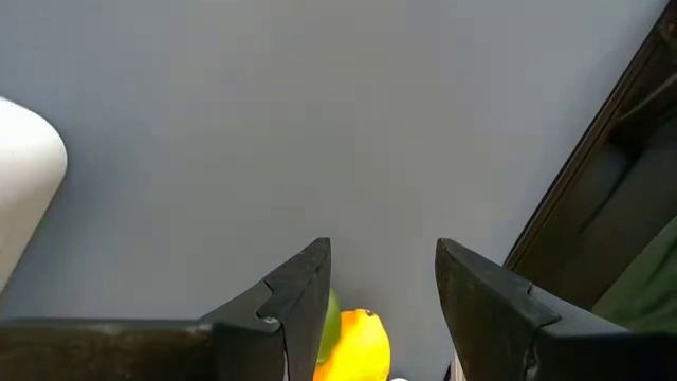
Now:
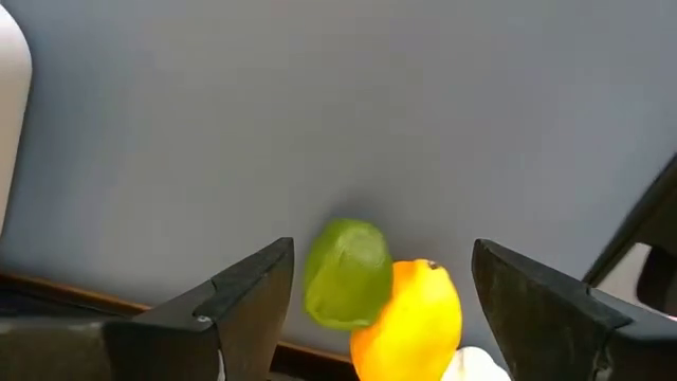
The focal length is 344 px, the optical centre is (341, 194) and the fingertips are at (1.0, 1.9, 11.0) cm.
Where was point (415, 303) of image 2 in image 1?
[357, 343]
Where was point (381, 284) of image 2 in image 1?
[332, 329]
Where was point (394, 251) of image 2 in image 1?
[341, 303]
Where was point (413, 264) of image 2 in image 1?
[354, 313]
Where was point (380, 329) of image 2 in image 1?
[331, 365]
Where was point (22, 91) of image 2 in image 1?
[58, 180]
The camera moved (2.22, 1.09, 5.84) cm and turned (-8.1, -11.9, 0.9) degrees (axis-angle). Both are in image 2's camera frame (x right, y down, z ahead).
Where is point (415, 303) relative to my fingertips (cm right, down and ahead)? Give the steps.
Match in image 1: (357, 343)
Lens distortion: small
Corrected for the turn = (357, 343) rotated by (8.1, 11.9, -0.9) degrees = (430, 291)
Disparity in x = 430 - 415 = 15 px
Pixels from centre = 430 - 341 = 89 px
Depth = (focal length * move right - pixels from centre * move ahead) / disparity = (344 * 2.22 - 89 * 5.84) / 15 = (763.68 - 519.76) / 15 = 243.92 / 15 = 16.3 cm
Right of the camera = (x - centre x) * depth / focal length = (415 - 341) * 16.3 / 344 = 3.5 cm
Down from the camera = (y - centre y) * depth / focal length = (303 - 194) * 16.3 / 344 = 5.2 cm
Offset = (right, down, depth) - fingertips = (3.5, 5.2, 16.3) - (1.0, 1.9, 11.0) = (2.5, 3.3, 5.3) cm
If I closed now, would that point be between the fingertips? no
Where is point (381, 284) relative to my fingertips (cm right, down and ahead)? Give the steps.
Match in image 1: (332, 329)
Lens distortion: small
Corrected for the turn = (332, 329) rotated by (8.1, 11.9, -0.9) degrees = (405, 277)
Disparity in x = 405 - 381 = 24 px
Pixels from centre = 405 - 341 = 64 px
Depth = (focal length * move right - pixels from centre * move ahead) / disparity = (344 * 2.22 - 64 * 5.84) / 24 = (763.68 - 373.76) / 24 = 389.92 / 24 = 16.2 cm
Right of the camera = (x - centre x) * depth / focal length = (381 - 341) * 16.2 / 344 = 1.9 cm
Down from the camera = (y - centre y) * depth / focal length = (284 - 194) * 16.2 / 344 = 4.2 cm
Offset = (right, down, depth) - fingertips = (1.9, 4.2, 16.2) - (1.0, 1.9, 11.0) = (0.9, 2.3, 5.2) cm
If I closed now, would that point be between the fingertips? no
